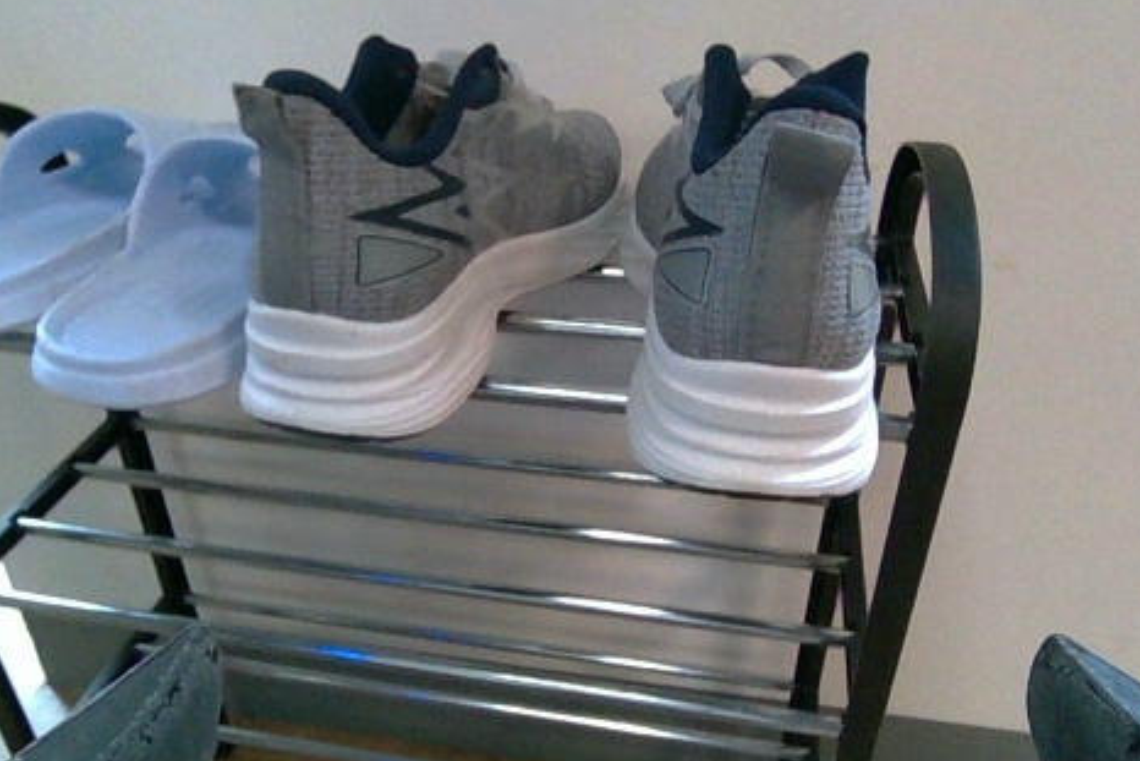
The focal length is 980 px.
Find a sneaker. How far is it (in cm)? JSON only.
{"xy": [434, 192], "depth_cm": 33.6}
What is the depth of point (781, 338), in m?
0.297
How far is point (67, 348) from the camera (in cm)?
37.8
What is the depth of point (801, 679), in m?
0.714
